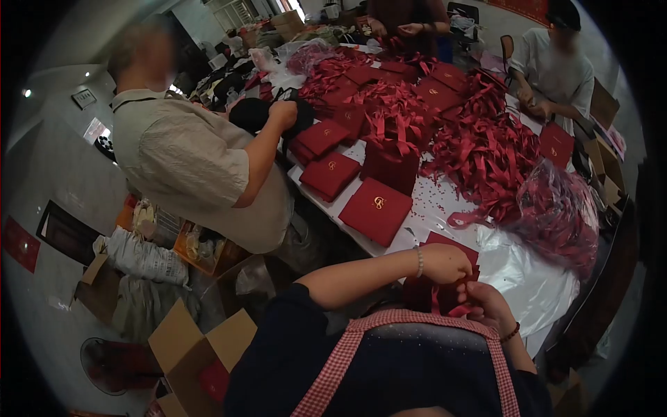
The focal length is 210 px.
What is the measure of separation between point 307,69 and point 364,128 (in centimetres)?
61.2

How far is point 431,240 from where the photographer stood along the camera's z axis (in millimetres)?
467

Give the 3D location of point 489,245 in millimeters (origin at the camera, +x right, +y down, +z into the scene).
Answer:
(424, 87, 431)

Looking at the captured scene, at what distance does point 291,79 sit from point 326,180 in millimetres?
848

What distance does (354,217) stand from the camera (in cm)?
53.1

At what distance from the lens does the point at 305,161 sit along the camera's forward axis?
2.294 ft

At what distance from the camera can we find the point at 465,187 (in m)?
0.510

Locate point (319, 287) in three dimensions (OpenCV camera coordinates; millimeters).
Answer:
(-11, 117, 317)

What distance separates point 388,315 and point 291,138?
0.714m

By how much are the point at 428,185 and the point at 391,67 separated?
1.966 feet

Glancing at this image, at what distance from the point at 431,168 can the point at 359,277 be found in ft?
1.447

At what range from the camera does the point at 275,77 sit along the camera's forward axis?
3.673 feet

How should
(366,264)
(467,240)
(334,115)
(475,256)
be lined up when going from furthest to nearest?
(334,115) > (467,240) > (475,256) > (366,264)

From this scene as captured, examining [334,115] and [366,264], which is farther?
[334,115]

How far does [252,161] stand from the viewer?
0.412 metres

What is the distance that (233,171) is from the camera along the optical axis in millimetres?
361

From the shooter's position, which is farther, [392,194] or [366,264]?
[392,194]

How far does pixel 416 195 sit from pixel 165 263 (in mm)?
2143

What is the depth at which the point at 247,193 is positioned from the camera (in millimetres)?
410

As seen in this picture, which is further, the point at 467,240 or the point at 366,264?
the point at 467,240

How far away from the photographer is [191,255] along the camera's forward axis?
4.758ft

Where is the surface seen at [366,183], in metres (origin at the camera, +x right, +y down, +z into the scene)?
(0.105, -0.076, 0.559)

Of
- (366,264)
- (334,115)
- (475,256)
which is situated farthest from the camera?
(334,115)
